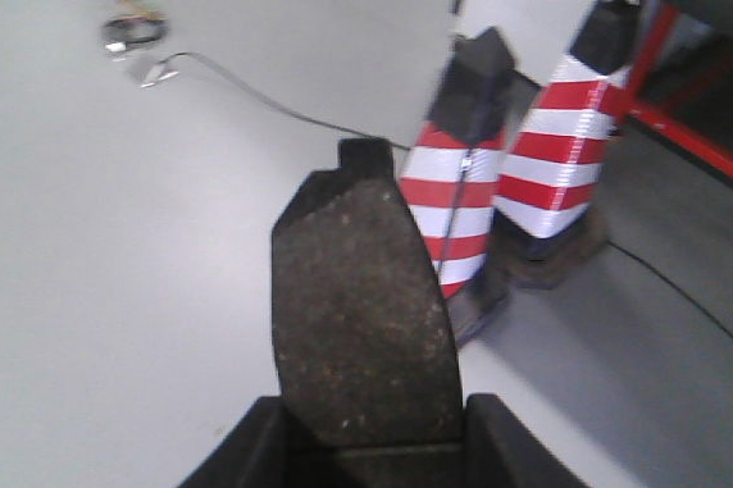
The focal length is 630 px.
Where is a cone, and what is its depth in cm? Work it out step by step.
Pixel: (545, 233)
Edges: (540, 286), (575, 40)
Span in pixels = sqrt((575 - 540)^2 + (286 - 40)^2) = 248 px
Actual span: about 56.5 cm
Distance = focal length * actual span / span in pixels = 630 * 56.5 / 248 = 143.5 cm
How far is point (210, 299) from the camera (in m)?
1.418
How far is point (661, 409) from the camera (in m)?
1.393
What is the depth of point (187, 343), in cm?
134.1
